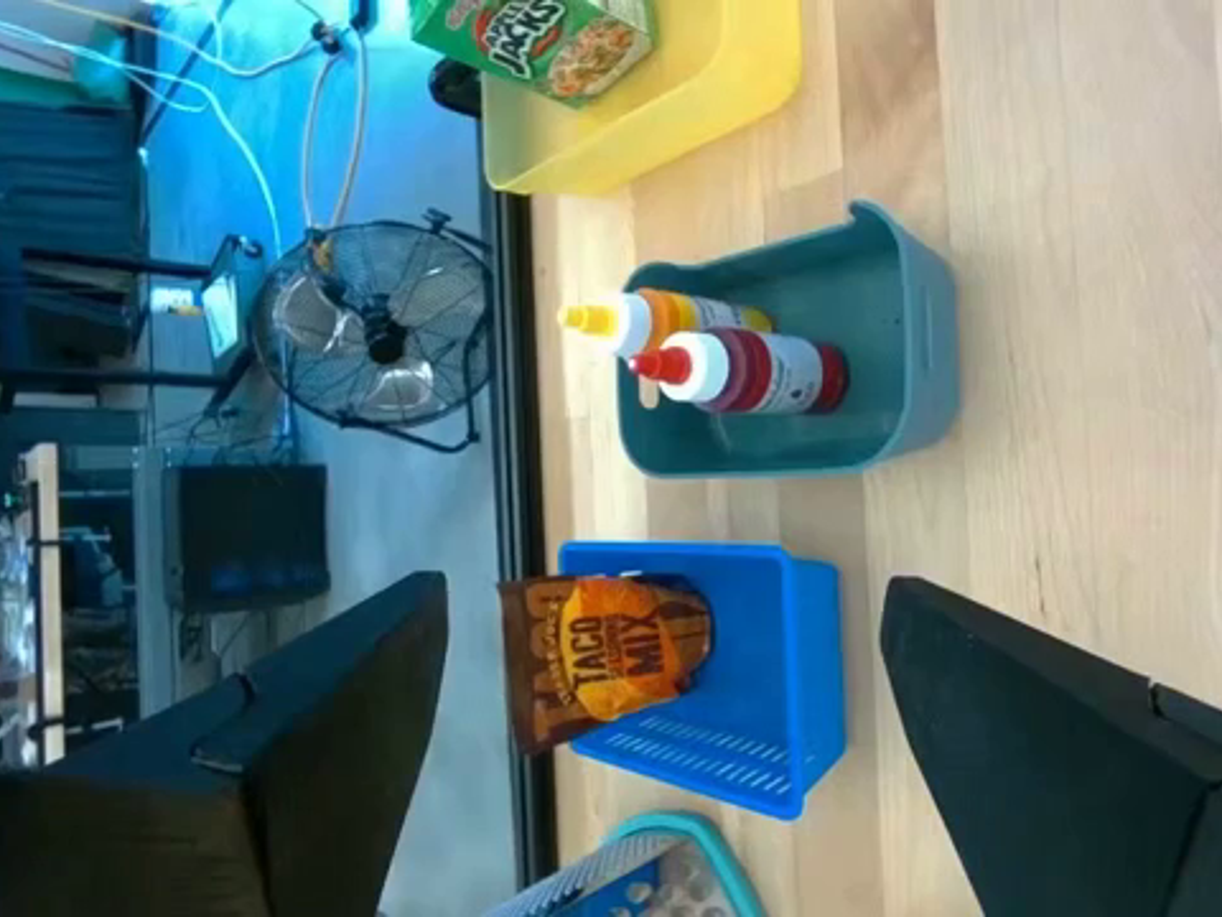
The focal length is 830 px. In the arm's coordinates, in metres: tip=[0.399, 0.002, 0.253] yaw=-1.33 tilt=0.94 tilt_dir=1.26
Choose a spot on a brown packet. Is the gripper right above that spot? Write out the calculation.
Brown packet: at (604, 648)
Going straight down, the gripper lands at: (1198, 565)
Error right in the image ≈ -0.230 m
Error up in the image ≈ -0.043 m
Image right, in the arm's axes = (cos(yaw), sin(yaw)) = (cos(-1.33), sin(-1.33)) = (0.238, -0.971)
Image up, in the arm's axes = (-sin(yaw), cos(yaw)) = (0.971, 0.238)
Move = error right * image right + error up * image up = -0.230 * (0.238, -0.971) + (-0.043) * (0.971, 0.238) = (-0.096, 0.213) m
Goal = tip + move = (0.399, 0.002) + (-0.096, 0.213) = (0.303, 0.215) m
Distance to move = sqrt((-0.096)^2 + 0.213^2) = 0.234 m
Lined up (within 0.02 m)? 0.234 >= 0.02, so no
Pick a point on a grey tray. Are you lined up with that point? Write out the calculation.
Grey tray: at (859, 345)
Going straight down, the gripper lands at: (1198, 565)
Error right in the image ≈ -0.120 m
Error up in the image ≈ 0.097 m
Image right, in the arm's axes = (cos(yaw), sin(yaw)) = (cos(-1.33), sin(-1.33)) = (0.238, -0.971)
Image up, in the arm's axes = (-sin(yaw), cos(yaw)) = (0.971, 0.238)
Move = error right * image right + error up * image up = -0.120 * (0.238, -0.971) + 0.097 * (0.971, 0.238) = (0.066, 0.140) m
Goal = tip + move = (0.399, 0.002) + (0.066, 0.140) = (0.465, 0.142) m
Distance to move = sqrt(0.066^2 + 0.140^2) = 0.155 m
Lined up (within 0.02 m)? 0.155 >= 0.02, so no
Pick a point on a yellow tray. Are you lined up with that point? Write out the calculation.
Yellow tray: at (706, 90)
Going straight down, the gripper lands at: (1198, 565)
Error right in the image ≈ -0.162 m
Error up in the image ≈ 0.217 m
Image right, in the arm's axes = (cos(yaw), sin(yaw)) = (cos(-1.33), sin(-1.33)) = (0.238, -0.971)
Image up, in the arm's axes = (-sin(yaw), cos(yaw)) = (0.971, 0.238)
Move = error right * image right + error up * image up = -0.162 * (0.238, -0.971) + 0.217 * (0.971, 0.238) = (0.172, 0.209) m
Goal = tip + move = (0.399, 0.002) + (0.172, 0.209) = (0.571, 0.211) m
Distance to move = sqrt(0.172^2 + 0.209^2) = 0.271 m
Lined up (within 0.02 m)? 0.271 >= 0.02, so no
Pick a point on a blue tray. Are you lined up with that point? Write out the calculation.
Blue tray: at (744, 648)
Going straight down, the gripper lands at: (1198, 565)
Error right in the image ≈ -0.198 m
Error up in the image ≈ -0.046 m
Image right, in the arm's axes = (cos(yaw), sin(yaw)) = (cos(-1.33), sin(-1.33)) = (0.238, -0.971)
Image up, in the arm's axes = (-sin(yaw), cos(yaw)) = (0.971, 0.238)
Move = error right * image right + error up * image up = -0.198 * (0.238, -0.971) + (-0.046) * (0.971, 0.238) = (-0.092, 0.181) m
Goal = tip + move = (0.399, 0.002) + (-0.092, 0.181) = (0.307, 0.183) m
Distance to move = sqrt((-0.092)^2 + 0.181^2) = 0.203 m
Lined up (within 0.02 m)? 0.203 >= 0.02, so no
